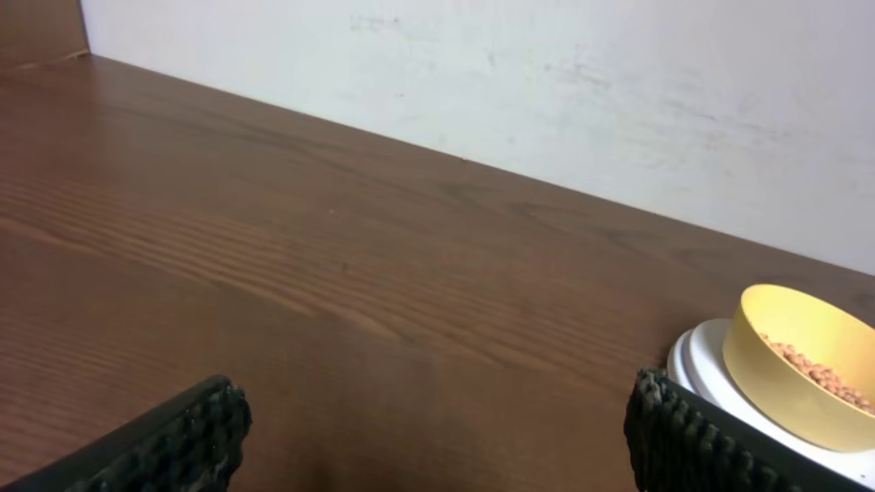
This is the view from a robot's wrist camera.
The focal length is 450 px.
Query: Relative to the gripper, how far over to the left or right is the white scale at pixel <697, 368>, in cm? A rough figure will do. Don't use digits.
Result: Right: eighteen centimetres
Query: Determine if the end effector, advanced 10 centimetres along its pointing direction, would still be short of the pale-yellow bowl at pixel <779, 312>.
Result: Yes
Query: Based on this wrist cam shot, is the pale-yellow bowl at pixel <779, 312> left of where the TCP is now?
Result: No
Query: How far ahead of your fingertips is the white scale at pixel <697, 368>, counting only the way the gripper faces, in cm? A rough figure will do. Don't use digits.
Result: Seventeen centimetres
